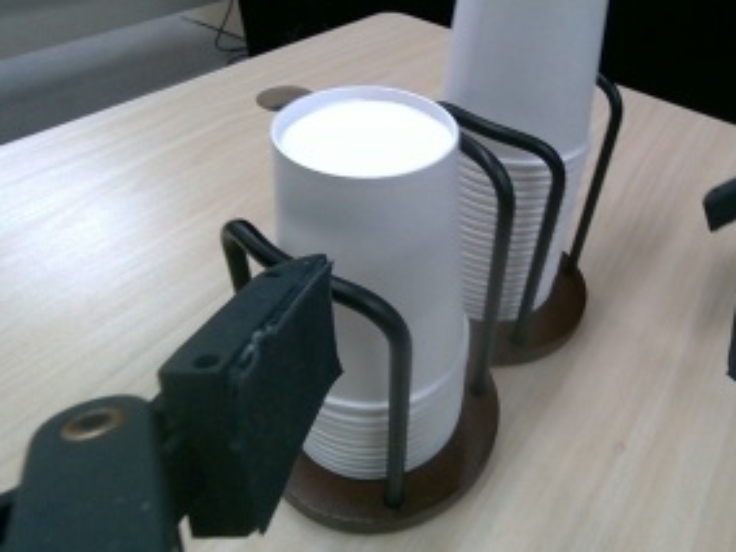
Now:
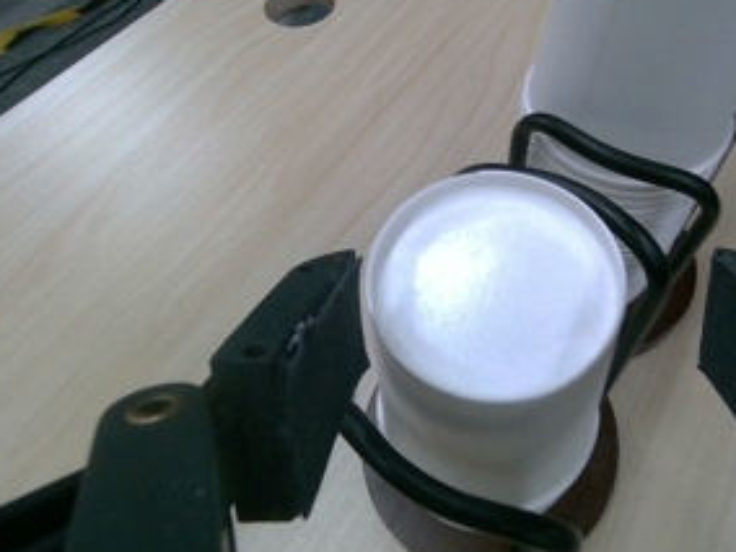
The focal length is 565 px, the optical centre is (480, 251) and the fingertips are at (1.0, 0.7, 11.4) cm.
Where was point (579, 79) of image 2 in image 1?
[467, 75]
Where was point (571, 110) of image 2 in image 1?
[461, 100]
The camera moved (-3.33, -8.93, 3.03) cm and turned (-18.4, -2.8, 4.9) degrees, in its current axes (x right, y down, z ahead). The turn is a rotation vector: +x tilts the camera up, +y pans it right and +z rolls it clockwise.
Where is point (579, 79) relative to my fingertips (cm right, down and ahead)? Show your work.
Same point in image 1: (467, 75)
Lens distortion: small
Without the rotation = (467, 75) rotated by (18.4, 2.8, -4.9) degrees = (469, -154)
Shift in y = -154 - 79 = -233 px
Pixels from centre = -154 - 251 = -405 px
Depth = (focal length × move down - pixels from centre × move ahead) / shift = (565 × (-8.93) - (-405) × 3.03) / (-233) = (-5045.45 - (-1227.15)) / (-233) = -3818.3 / (-233) = 16.4 cm
Right of the camera = (x - centre x) × depth / focal length = (579 - 480) × 16.4 / 565 = 2.9 cm
Down from the camera = (y - centre y) × depth / focal length = (79 - 251) × 16.4 / 565 = -5.0 cm
Offset = (right, down, depth) - fingertips = (2.9, -5.0, 16.4) - (1.0, 0.7, 11.4) = (1.9, -5.7, 5.0) cm
Between the fingers? no
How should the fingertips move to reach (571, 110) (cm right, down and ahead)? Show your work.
Same point in image 1: (461, 100)
Lens distortion: small
Without the rotation = (461, 100) rotated by (18.4, 2.8, -4.9) degrees = (465, -119)
Shift in y = -119 - 110 = -229 px
Pixels from centre = -119 - 251 = -370 px
Depth = (focal length × move down - pixels from centre × move ahead) / shift = (565 × (-8.93) - (-370) × 3.03) / (-229) = (-5045.45 - (-1121.1)) / (-229) = -3924.35 / (-229) = 17.1 cm
Right of the camera = (x - centre x) × depth / focal length = (571 - 480) × 17.1 / 565 = 2.8 cm
Down from the camera = (y - centre y) × depth / focal length = (110 - 251) × 17.1 / 565 = -4.3 cm
Offset = (right, down, depth) - fingertips = (2.8, -4.3, 17.1) - (1.0, 0.7, 11.4) = (1.8, -5.0, 5.7) cm
Between the fingers? no
